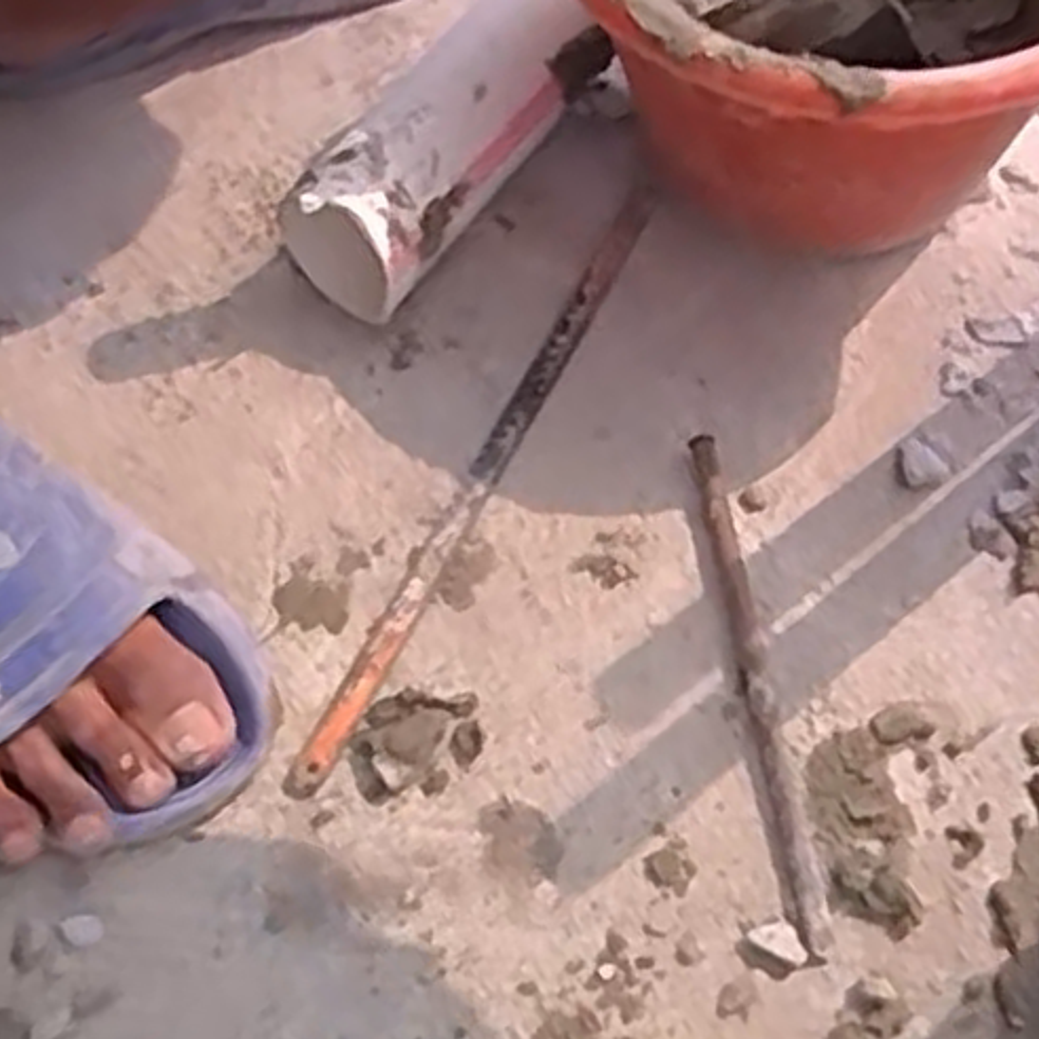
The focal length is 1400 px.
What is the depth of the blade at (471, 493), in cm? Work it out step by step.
Edges: (650, 191), (292, 798)
Physical size ≈ 27.9 cm
Apparent size = √((650 - 292)² + (798 - 191)²) = 705 px
Distance from the camera = focal length · physical size / apparent size = 1400 · 27.9 / 705 = 55.4 cm
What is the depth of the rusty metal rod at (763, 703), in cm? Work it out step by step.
Edges: (693, 434), (822, 958)
Physical size ≈ 19.7 cm
Apparent size = √((822 - 693)² + (958 - 434)²) = 540 px
Distance from the camera = focal length · physical size / apparent size = 1400 · 19.7 / 540 = 51.1 cm
